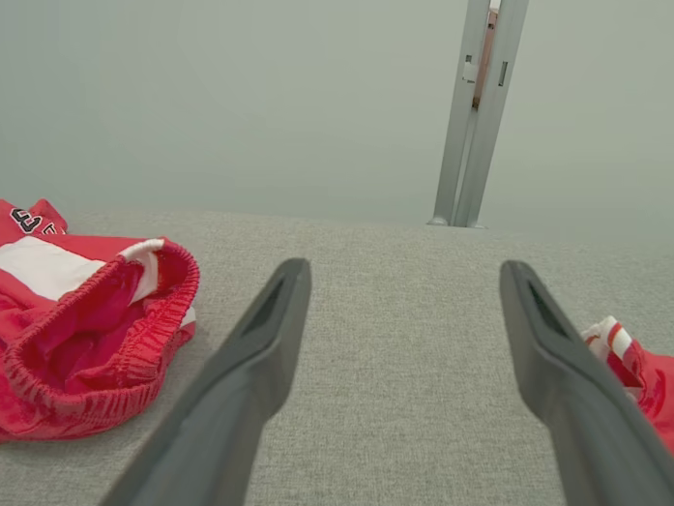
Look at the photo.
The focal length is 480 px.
(1) How far away from the viewer does the spot at pixel (193, 109) sit? Report lengths in metres. Just the number.
Solution: 0.732
(2) What's the range from the camera to the spot at pixel (511, 20)? Report lengths in metres. Just the number.
Solution: 0.647
(3) Quick check: how far is the spot at pixel (114, 378) from the spot at pixel (671, 141)? Report lengths in metres. Just the number.
Solution: 0.852
(4) How much farther from the viewer is the spot at pixel (122, 94) than the spot at pixel (190, 346)? Report lengths in metres. Just the number.
Solution: 0.425
